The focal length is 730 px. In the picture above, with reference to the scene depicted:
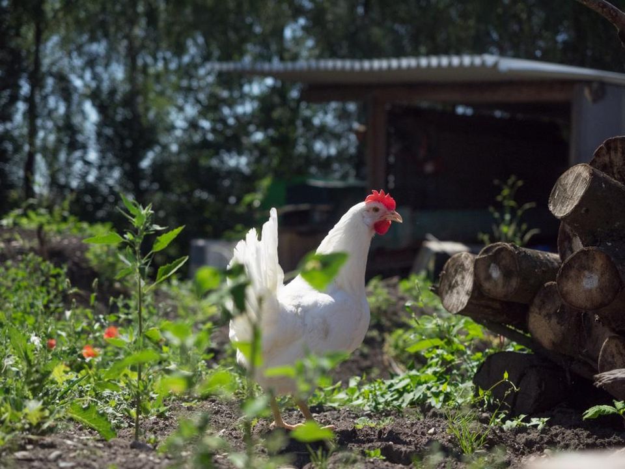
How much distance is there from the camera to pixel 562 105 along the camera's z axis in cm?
1071

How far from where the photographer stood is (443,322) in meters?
4.62

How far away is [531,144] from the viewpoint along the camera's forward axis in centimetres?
1280

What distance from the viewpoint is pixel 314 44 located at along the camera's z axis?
1808 cm

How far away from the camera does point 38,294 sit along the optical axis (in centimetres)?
488

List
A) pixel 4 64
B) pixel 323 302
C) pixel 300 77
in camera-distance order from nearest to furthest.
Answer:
1. pixel 323 302
2. pixel 300 77
3. pixel 4 64

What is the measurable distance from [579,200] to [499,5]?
496 inches

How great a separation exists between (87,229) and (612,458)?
7.37m

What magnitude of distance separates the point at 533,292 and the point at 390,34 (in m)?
13.5

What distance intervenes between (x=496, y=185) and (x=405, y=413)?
885cm

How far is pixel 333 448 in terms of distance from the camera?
2779mm

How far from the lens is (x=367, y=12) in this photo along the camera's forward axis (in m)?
17.4

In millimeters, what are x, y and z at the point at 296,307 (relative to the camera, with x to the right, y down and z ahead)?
(-80, 364, 3645)

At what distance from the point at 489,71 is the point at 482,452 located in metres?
5.58

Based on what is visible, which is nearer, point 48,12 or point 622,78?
point 622,78

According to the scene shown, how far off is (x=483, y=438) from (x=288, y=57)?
1587cm

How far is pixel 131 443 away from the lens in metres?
2.79

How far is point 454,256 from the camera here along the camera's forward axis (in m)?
4.32

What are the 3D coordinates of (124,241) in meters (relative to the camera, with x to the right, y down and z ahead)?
(-0.74, 0.03, 2.88)

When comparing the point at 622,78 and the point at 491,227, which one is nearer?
the point at 622,78

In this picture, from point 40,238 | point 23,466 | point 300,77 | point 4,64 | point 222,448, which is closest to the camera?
point 23,466

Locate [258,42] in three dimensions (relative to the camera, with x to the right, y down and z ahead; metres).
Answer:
(-1.32, -4.66, 17.69)

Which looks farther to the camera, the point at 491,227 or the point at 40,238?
the point at 491,227
